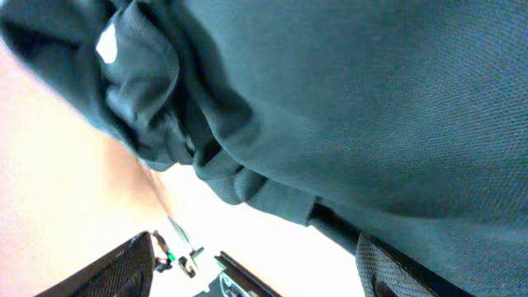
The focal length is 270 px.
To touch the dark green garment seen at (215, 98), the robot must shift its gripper 2.7 centimetres to the left, 3.2 centimetres up and 8.3 centimetres forward.
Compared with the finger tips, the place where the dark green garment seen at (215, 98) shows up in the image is higher.
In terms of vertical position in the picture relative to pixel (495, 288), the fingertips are further up.
